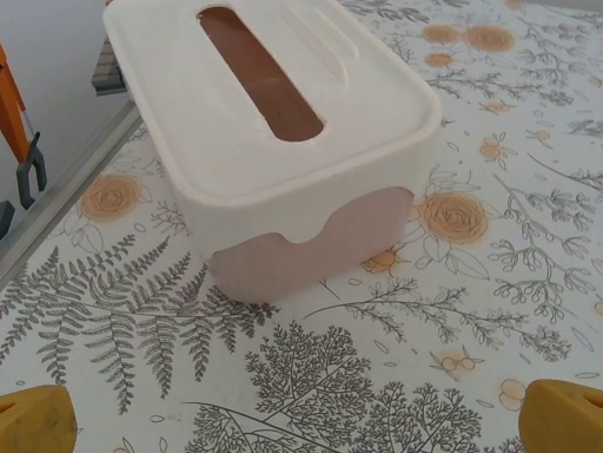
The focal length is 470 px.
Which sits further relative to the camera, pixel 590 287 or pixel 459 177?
pixel 459 177

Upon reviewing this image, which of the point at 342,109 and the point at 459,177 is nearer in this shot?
the point at 342,109

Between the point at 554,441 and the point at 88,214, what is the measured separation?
0.279 metres

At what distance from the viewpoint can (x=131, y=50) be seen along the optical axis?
244mm

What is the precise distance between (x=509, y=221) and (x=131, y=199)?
236 millimetres

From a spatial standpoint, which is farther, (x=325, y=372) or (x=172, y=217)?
(x=172, y=217)

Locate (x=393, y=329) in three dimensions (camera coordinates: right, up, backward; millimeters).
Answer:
(48, -53, -240)

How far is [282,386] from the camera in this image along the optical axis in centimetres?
22.3

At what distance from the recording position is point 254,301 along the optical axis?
243 mm

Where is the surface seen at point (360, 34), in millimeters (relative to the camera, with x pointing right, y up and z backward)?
(31, 100, -243)

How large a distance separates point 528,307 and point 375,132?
0.128 metres

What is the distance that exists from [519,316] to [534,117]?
0.165 m

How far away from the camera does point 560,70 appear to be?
37.0cm

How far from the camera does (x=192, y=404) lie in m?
0.218

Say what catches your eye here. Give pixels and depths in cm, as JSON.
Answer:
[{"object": "cream lidded box", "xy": [270, 116], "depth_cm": 21.8}]

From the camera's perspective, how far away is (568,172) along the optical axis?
0.304 meters

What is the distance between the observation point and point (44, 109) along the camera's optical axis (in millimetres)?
348

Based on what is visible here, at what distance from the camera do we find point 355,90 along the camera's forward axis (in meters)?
0.222
